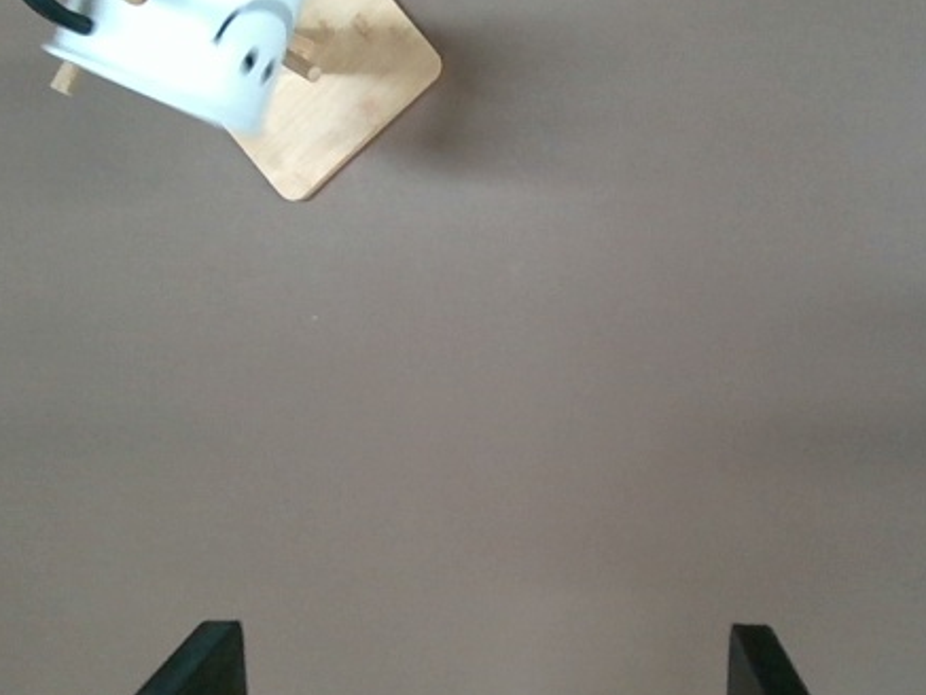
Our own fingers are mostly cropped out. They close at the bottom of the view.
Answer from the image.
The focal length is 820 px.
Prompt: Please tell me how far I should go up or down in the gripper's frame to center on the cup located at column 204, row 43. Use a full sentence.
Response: In the gripper frame, the vertical correction needed to align with the cup located at column 204, row 43 is 17.6 centimetres up.

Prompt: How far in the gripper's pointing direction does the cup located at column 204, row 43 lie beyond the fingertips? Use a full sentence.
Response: Along the tool axis, the cup located at column 204, row 43 sits beyond the tool tip by 18.8 centimetres.

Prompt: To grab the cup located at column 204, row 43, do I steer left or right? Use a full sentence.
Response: In the photo, the cup located at column 204, row 43 is found to the left of the gripper.

